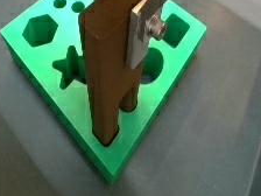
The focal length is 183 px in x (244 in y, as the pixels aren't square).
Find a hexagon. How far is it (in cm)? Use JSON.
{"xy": [40, 32], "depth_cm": 30.3}
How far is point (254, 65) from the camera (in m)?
0.33
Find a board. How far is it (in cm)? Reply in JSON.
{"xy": [34, 51], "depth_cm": 25.5}
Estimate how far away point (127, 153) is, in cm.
20.4
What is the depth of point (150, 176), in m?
0.24
